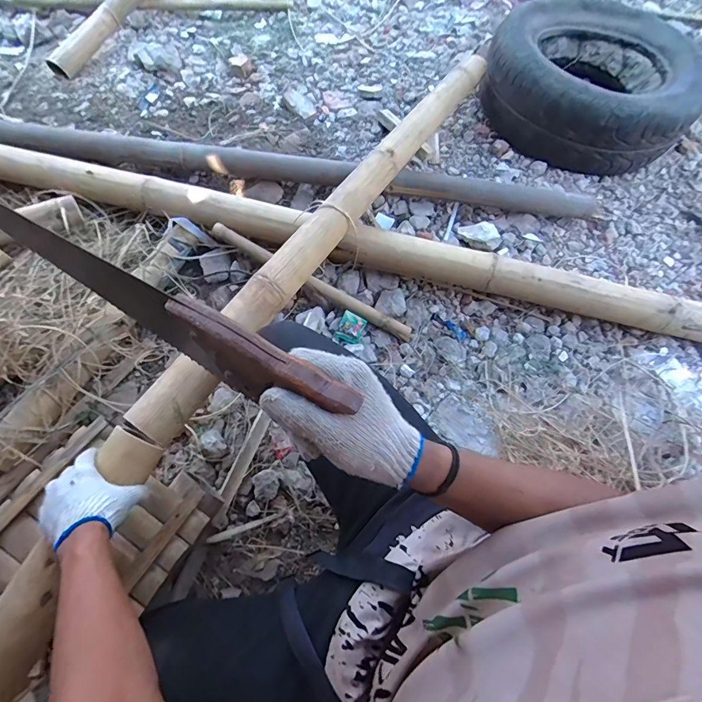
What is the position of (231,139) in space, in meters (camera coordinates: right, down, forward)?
(-0.355, -0.625, 1.148)

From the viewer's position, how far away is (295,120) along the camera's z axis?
1.174 m

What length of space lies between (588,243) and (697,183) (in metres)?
0.468

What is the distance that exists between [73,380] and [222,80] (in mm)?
1058

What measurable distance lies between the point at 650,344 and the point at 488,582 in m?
0.886

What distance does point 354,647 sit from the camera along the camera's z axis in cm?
41.3

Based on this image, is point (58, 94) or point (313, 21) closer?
point (58, 94)

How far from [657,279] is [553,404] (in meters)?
0.483

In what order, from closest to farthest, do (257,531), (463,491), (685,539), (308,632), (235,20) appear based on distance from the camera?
(685,539) → (463,491) → (308,632) → (257,531) → (235,20)

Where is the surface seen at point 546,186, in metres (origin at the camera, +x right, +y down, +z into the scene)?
(0.537, -0.454, 1.091)

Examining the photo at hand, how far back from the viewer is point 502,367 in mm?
912

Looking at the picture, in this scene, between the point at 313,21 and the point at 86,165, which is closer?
the point at 86,165

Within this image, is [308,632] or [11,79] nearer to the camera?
[308,632]

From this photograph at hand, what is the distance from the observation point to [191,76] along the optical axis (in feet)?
4.060

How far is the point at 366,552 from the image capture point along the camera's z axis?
0.478m

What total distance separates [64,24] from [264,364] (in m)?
1.724

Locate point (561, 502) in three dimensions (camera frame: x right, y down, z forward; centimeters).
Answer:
(18.4, 13.3, 35.7)

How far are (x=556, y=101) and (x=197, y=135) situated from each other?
0.979 meters

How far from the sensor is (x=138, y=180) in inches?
35.15

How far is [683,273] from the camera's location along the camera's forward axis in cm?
104.1

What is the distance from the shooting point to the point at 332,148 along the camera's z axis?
1136mm

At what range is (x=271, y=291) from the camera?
0.724 meters

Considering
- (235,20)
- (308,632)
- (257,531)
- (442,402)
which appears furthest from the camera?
(235,20)
